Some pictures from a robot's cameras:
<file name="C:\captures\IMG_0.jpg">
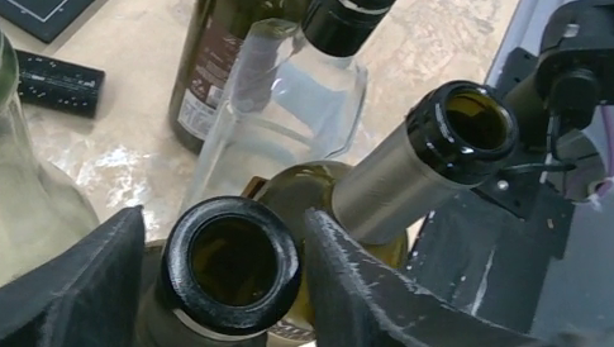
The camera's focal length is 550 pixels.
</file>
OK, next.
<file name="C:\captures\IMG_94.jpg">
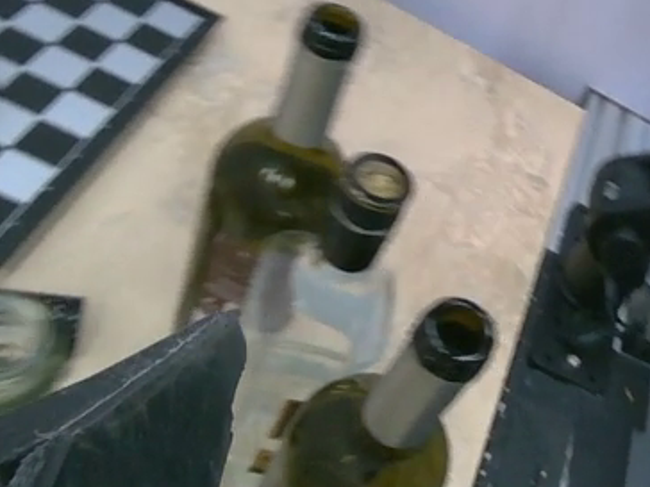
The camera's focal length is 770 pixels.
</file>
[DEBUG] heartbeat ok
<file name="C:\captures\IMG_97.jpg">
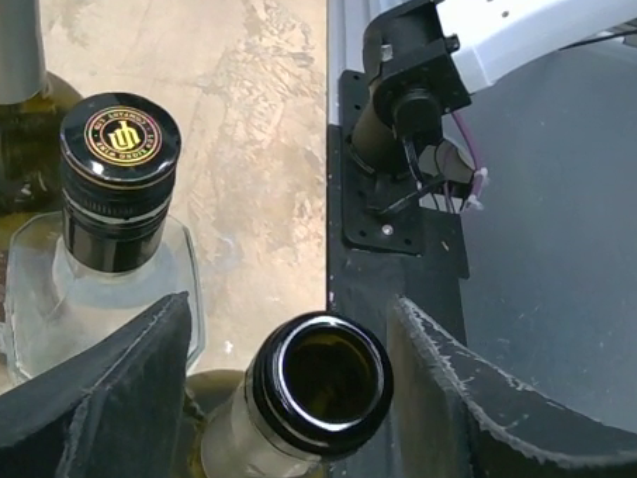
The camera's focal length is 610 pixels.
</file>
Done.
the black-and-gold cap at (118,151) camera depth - 15 cm
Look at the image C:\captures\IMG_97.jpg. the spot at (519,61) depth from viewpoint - 42 cm
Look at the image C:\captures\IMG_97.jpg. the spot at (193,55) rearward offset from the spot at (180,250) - 33 cm
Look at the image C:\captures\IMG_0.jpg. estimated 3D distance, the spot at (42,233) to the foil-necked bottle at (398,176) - 12 cm
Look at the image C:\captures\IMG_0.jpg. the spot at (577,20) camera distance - 45 cm
